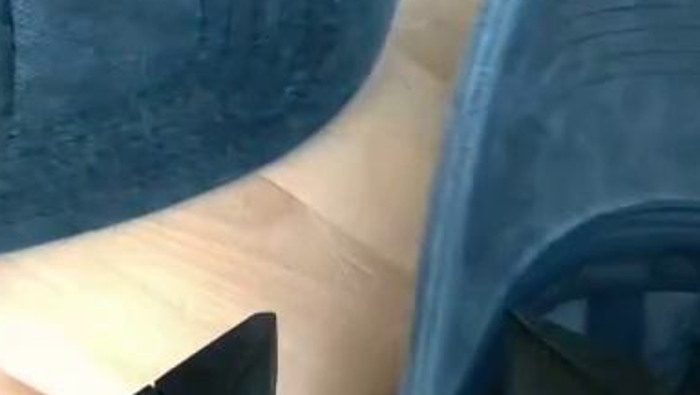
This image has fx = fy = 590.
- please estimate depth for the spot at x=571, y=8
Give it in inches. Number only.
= 5.5
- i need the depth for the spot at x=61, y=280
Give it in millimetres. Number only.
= 168
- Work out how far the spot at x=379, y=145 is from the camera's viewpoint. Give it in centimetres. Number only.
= 16.5
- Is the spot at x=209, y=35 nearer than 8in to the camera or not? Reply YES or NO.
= YES
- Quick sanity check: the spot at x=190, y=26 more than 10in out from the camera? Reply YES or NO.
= NO
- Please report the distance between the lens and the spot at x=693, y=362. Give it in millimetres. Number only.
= 160
